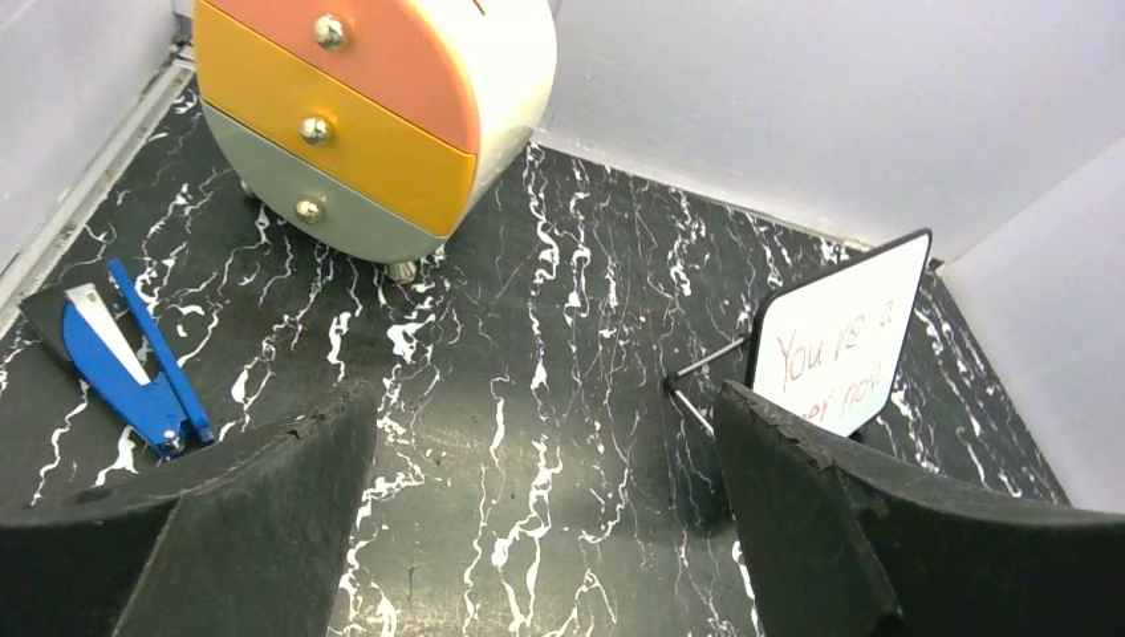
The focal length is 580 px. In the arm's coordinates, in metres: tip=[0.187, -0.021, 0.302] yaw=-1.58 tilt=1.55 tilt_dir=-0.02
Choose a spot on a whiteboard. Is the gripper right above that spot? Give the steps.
Whiteboard: pixel (833, 319)
Going straight down, the gripper lands at: (374, 618)
Error right in the image ≈ 0.305 m
Error up in the image ≈ 0.214 m
Image right, in the arm's axes = (cos(yaw), sin(yaw)) = (cos(-1.58), sin(-1.58)) = (-0.009, -1.000)
Image up, in the arm's axes = (-sin(yaw), cos(yaw)) = (1.000, -0.009)
Move = error right × image right + error up × image up = 0.305 × (-0.009, -1.000) + 0.214 × (1.000, -0.009) = (0.211, -0.307) m
Goal = tip + move = (0.187, -0.021) + (0.211, -0.307) = (0.398, -0.328) m
Length of the move = √(0.211² + (-0.307)²) = 0.373 m
Lined up (within 0.02 m)? 0.373 ≥ 0.02, so no
